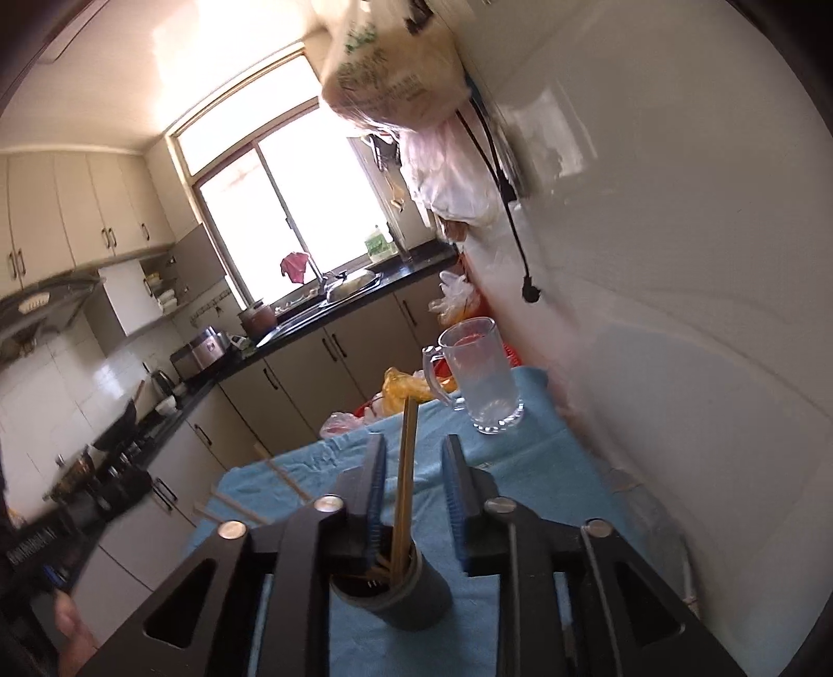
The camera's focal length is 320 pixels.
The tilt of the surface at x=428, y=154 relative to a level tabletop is 84 deg.
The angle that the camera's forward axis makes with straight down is 69 deg.
